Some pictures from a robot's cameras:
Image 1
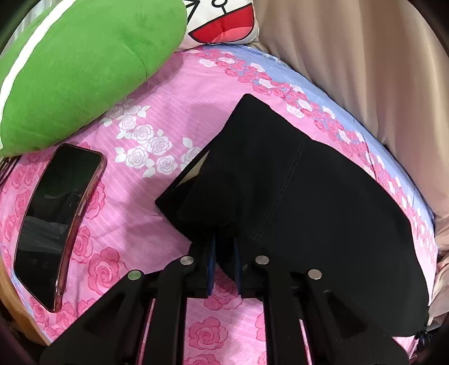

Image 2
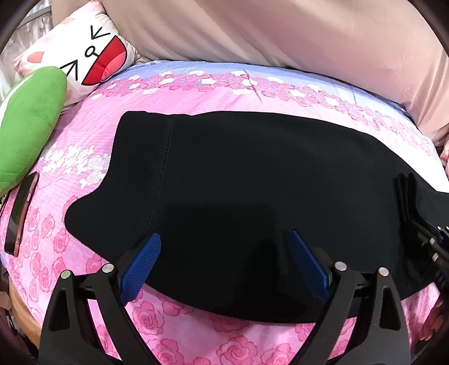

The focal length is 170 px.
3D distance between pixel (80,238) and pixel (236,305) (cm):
17.4
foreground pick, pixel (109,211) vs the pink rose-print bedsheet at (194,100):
pixel (109,211)
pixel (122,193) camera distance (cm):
17.2
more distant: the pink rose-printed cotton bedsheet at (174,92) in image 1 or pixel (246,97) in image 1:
pink rose-printed cotton bedsheet at (174,92) in image 1
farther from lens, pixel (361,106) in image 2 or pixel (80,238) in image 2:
pixel (361,106) in image 2
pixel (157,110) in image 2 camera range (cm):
27.8
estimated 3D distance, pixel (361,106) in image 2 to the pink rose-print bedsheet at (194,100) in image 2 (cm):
44.0
